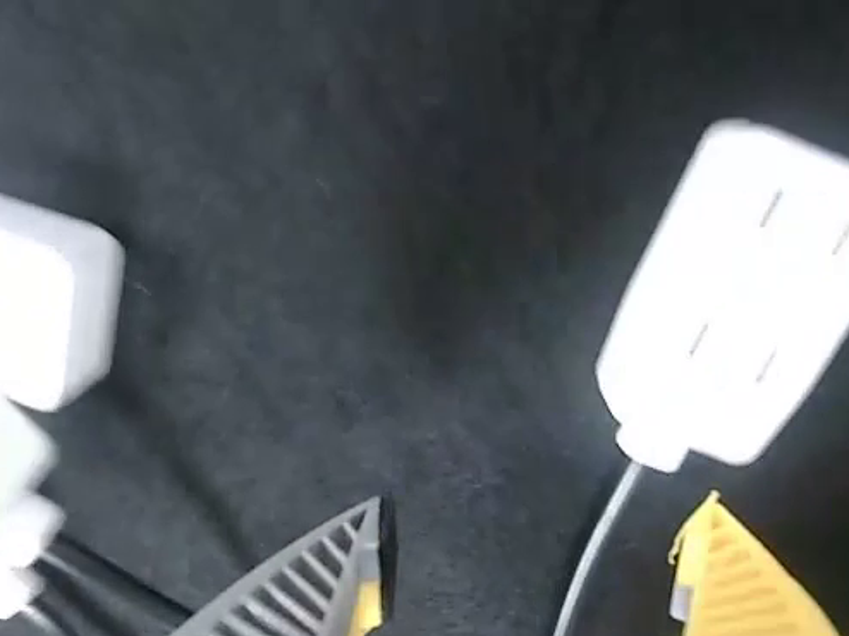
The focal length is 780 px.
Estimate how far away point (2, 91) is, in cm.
13.6
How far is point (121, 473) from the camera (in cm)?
16.0
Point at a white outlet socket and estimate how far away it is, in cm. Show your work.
Position in the image: (757, 318)
Endpoints: (664, 472), (823, 150)
Span in pixels = sqrt((823 - 664)**2 + (472 - 150)**2) = 359 px
Real span ~ 5.5 cm
Distance from the camera = focal length * real span / span in pixels = 780 * 5.5 / 359 = 11.9 cm
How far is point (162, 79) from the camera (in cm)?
13.4
